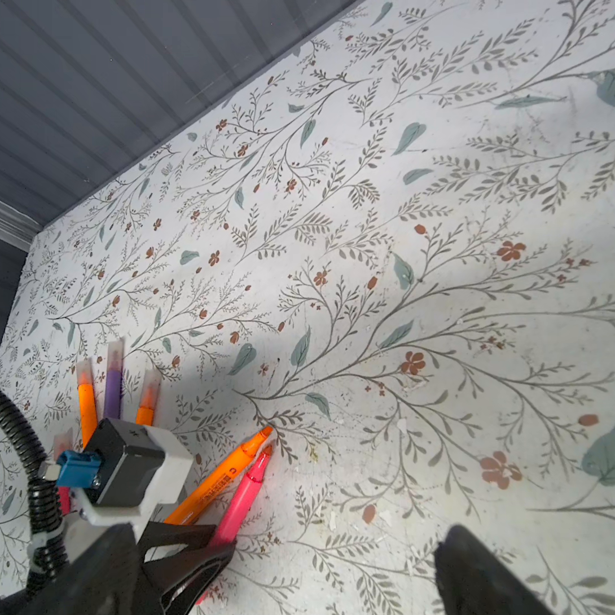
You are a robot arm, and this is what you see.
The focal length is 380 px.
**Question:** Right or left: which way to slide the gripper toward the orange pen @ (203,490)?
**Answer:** left

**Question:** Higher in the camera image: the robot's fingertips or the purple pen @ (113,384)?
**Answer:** the purple pen @ (113,384)

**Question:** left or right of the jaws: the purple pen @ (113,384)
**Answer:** left

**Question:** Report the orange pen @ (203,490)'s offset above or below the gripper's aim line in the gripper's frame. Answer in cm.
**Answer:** 15.0 down

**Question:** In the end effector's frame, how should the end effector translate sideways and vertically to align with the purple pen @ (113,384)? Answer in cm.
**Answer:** 18.8 left, 15.2 down

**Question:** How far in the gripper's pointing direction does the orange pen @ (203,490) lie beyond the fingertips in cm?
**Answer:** 15.2

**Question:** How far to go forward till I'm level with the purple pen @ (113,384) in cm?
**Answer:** 29.1

